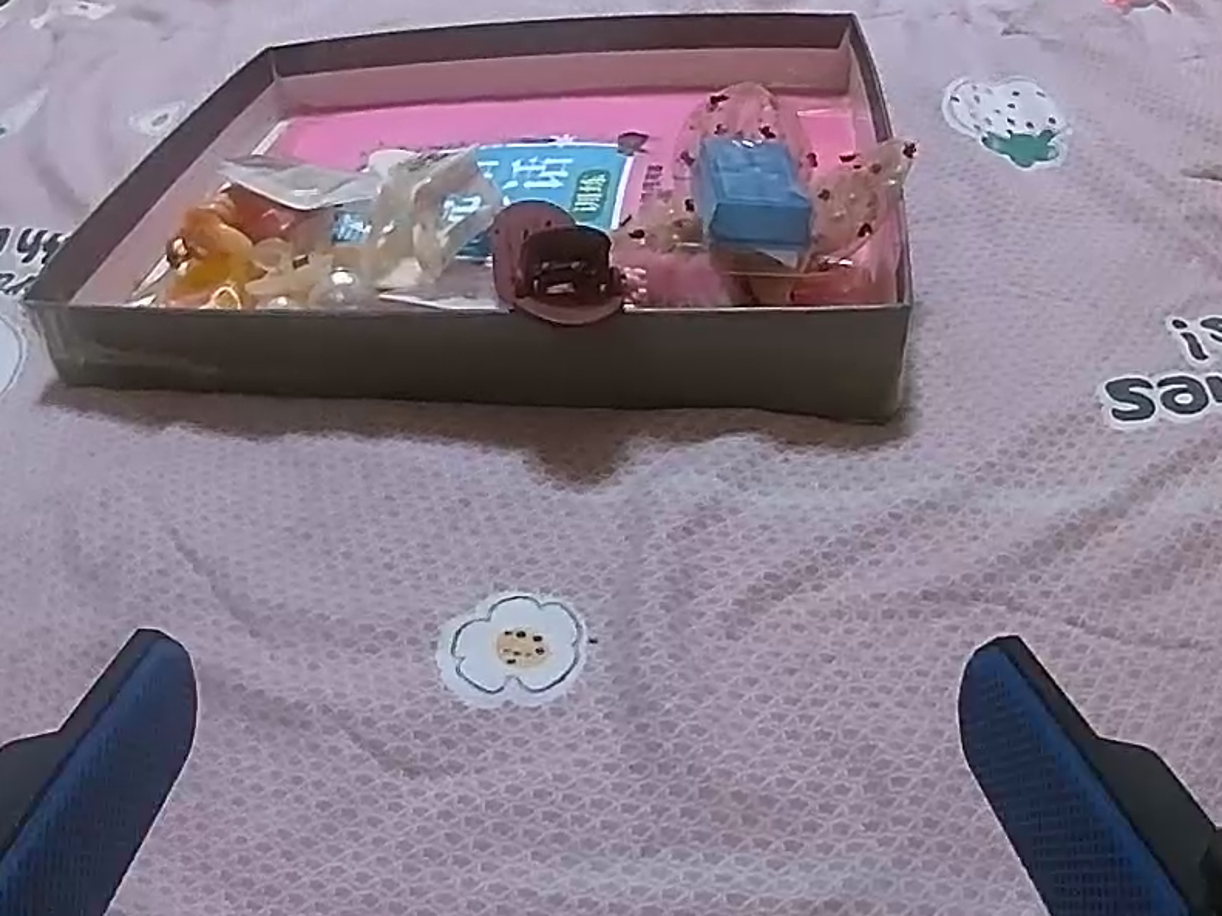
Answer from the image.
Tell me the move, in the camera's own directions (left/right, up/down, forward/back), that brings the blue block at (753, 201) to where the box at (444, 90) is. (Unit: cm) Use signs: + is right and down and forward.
(-11.8, -9.5, +19.4)

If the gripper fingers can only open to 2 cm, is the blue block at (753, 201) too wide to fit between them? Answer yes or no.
yes

